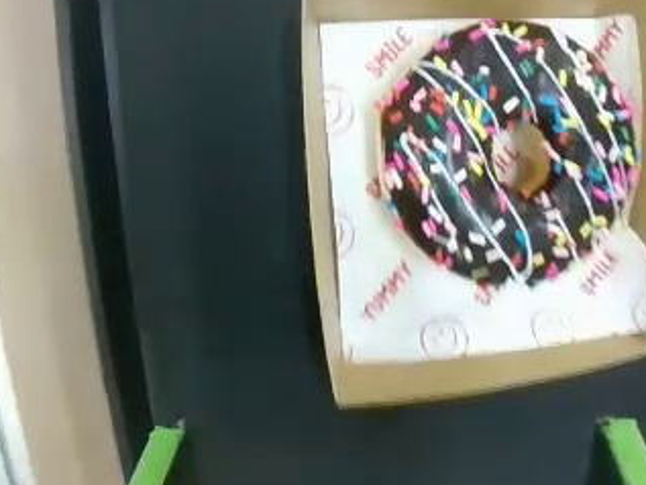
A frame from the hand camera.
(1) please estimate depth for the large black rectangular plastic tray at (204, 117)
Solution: About 252 mm from the camera.
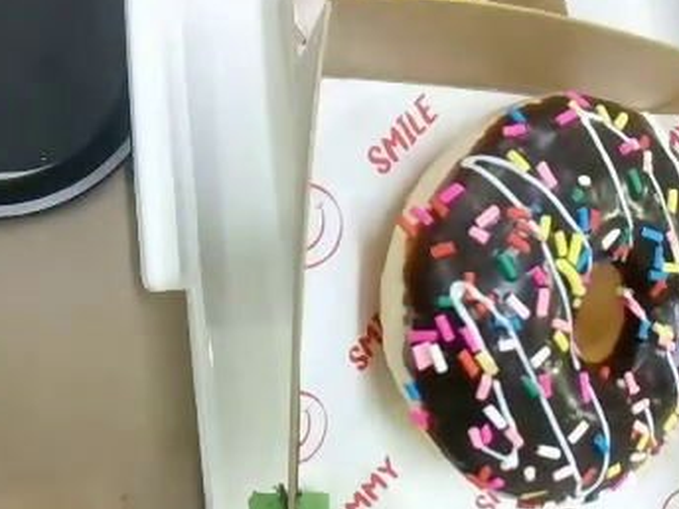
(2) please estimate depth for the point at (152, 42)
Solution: About 209 mm from the camera.
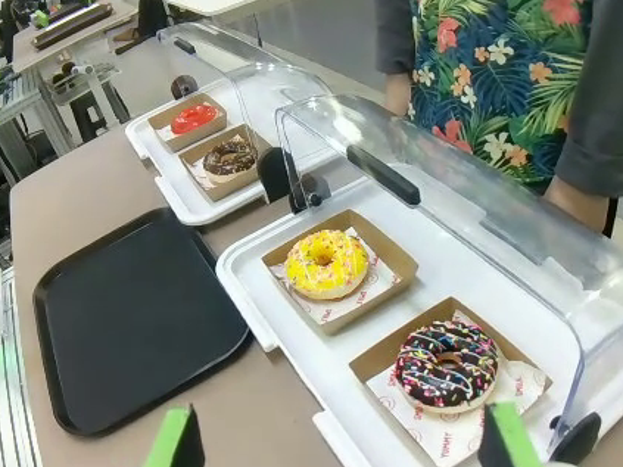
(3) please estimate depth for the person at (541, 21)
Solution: About 474 mm from the camera.
